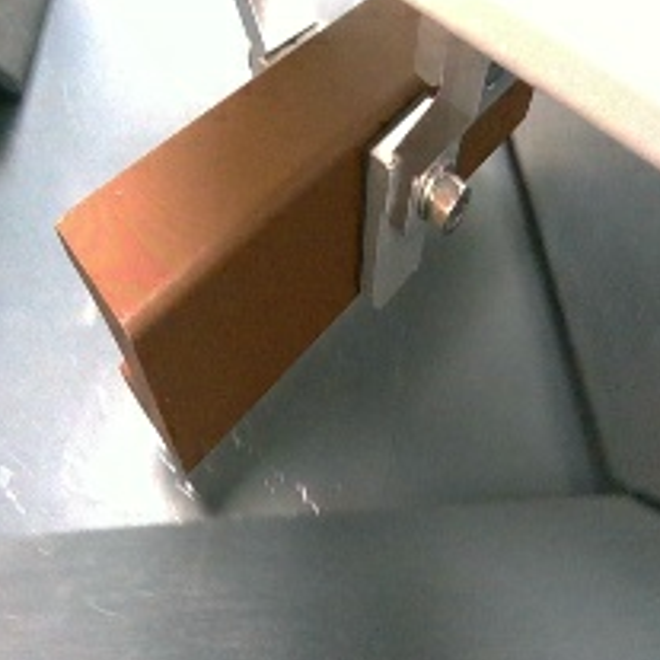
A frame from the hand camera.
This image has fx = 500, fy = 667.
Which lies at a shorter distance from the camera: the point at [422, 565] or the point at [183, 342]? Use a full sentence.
Comparing the point at [422, 565] with the point at [183, 342], the nearer to the camera is the point at [183, 342].
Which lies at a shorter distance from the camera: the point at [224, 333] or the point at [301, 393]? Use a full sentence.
Comparing the point at [224, 333] with the point at [301, 393], the nearer to the camera is the point at [224, 333].
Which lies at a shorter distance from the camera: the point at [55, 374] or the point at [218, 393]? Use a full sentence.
Comparing the point at [55, 374] with the point at [218, 393], the nearer to the camera is the point at [218, 393].
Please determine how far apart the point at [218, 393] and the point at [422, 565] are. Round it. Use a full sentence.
Going straight from the point at [218, 393] to the point at [422, 565] covers 2 in.
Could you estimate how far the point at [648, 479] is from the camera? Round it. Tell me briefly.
The point at [648, 479] sits 5 in from the camera.
